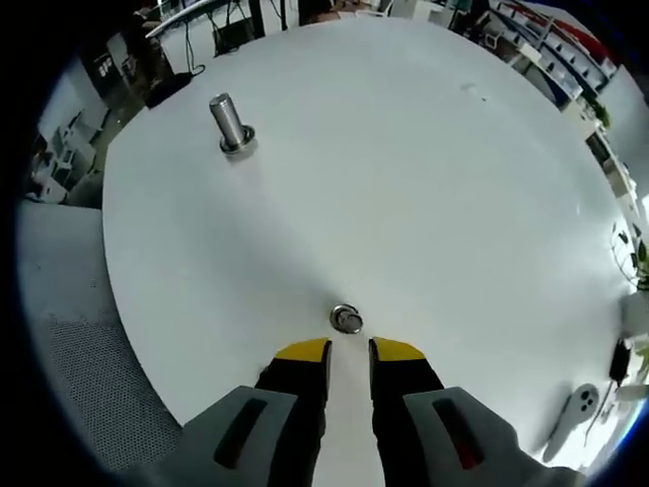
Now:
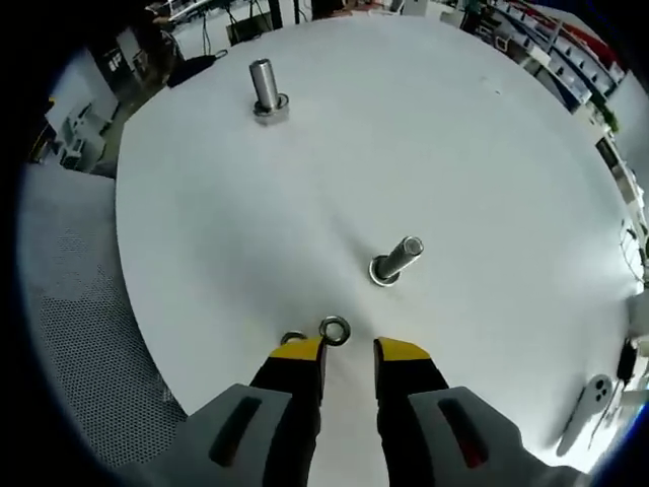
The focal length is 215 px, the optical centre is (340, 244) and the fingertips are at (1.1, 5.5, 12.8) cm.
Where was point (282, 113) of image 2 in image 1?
[249, 147]
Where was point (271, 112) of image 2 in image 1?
[237, 148]
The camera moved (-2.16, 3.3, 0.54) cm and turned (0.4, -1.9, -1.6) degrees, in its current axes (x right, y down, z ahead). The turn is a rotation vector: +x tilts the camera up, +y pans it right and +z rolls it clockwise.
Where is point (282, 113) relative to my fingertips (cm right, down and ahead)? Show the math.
In image 1: (249, 147)
Lens distortion: too large to triangulate
Depth ≈ 16.9 cm
Right of the camera ≈ -5.4 cm
Down from the camera ≈ -12.3 cm
From the fingertips = (right, down, depth) − fingertips = (-5.4, -12.3, 16.9) − (1.1, 5.5, 12.8) = (-6.5, -17.8, 4.1) cm
Is that point where the fingertips would close? no
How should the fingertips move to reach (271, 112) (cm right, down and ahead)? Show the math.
In image 1: (237, 148)
Lens distortion: too large to triangulate
Depth ≈ 16.3 cm
Right of the camera ≈ -6.3 cm
Down from the camera ≈ -12.2 cm
From the fingertips = (right, down, depth) − fingertips = (-6.3, -12.2, 16.3) − (1.1, 5.5, 12.8) = (-7.4, -17.7, 3.5) cm
Is that point where the fingertips would close? no
